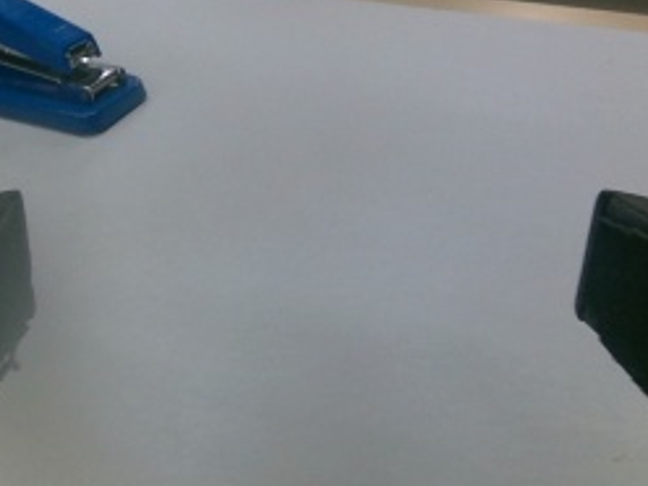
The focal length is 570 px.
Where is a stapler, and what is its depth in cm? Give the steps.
Position in the image: (9, 64)
Endpoints: (5, 117), (31, 2)
Size in the image = sqrt((31 - 5)^2 + (117 - 2)^2) = 118 px
Physical size ≈ 5.8 cm
Distance = focal length * physical size / size in the image = 570 * 5.8 / 118 = 28.0 cm
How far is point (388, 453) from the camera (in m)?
0.141
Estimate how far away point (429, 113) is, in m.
0.275
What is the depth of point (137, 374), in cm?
16.1
